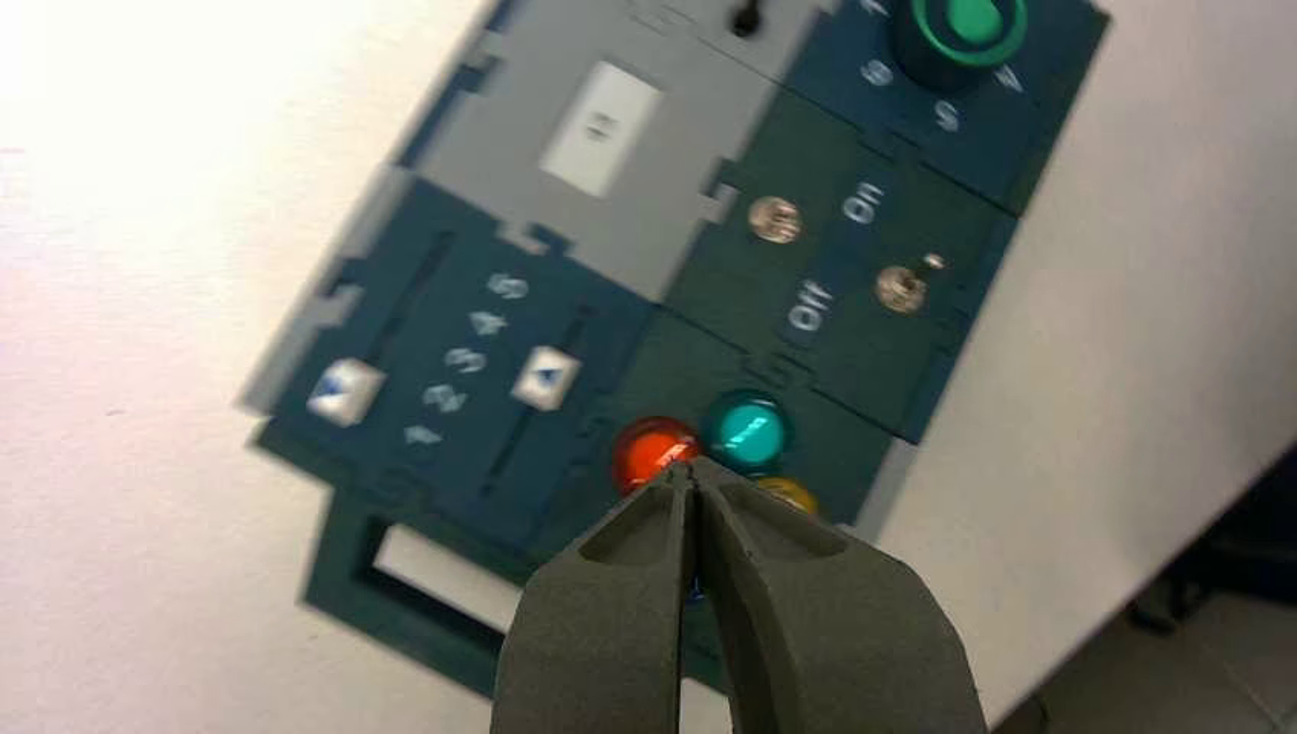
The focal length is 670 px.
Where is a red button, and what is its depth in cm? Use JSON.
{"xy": [655, 442], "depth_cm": 22.7}
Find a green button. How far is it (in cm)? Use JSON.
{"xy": [750, 435], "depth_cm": 23.0}
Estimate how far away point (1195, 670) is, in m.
0.47
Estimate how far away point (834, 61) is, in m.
0.26
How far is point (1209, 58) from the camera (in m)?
0.37
